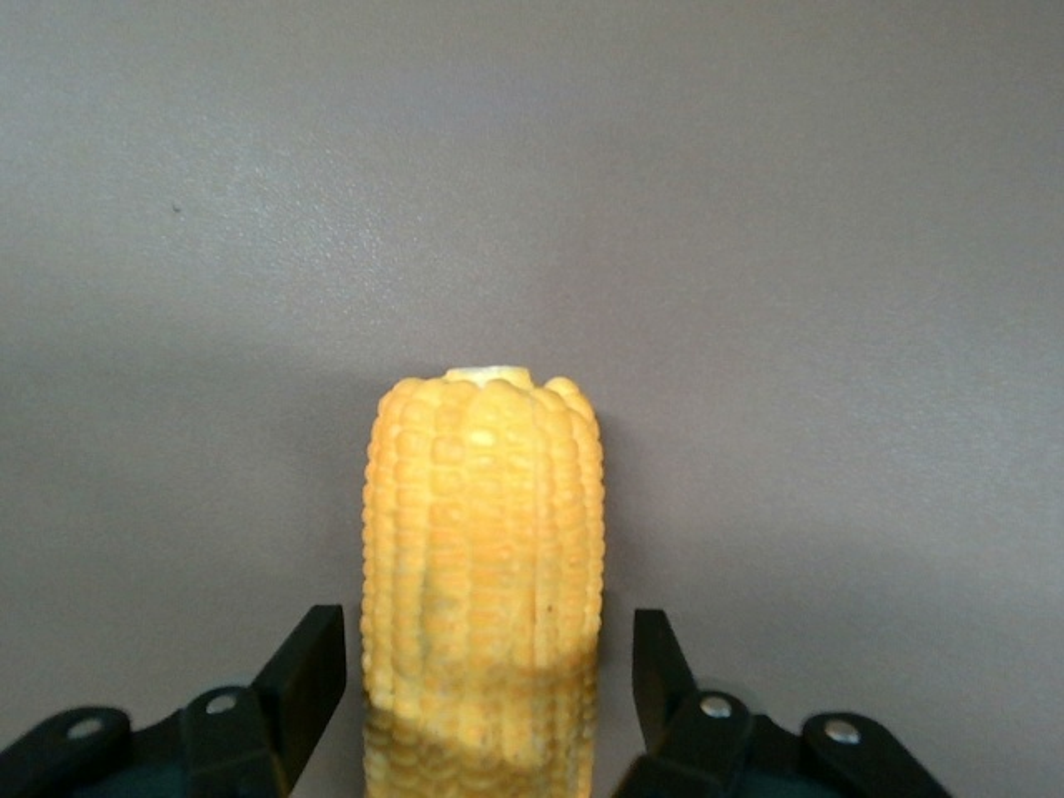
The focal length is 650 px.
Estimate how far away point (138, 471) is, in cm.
16.8
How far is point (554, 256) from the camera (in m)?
0.17
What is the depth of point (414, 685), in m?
0.12
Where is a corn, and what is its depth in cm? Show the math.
Position in the image: (482, 516)
Edge pixels: (364, 582), (600, 582)
Size in the image = 600 - 364 = 236 px
True size ≈ 4.8 cm
Depth = focal length × true size / size in the image = 650 × 4.8 / 236 = 13.2 cm
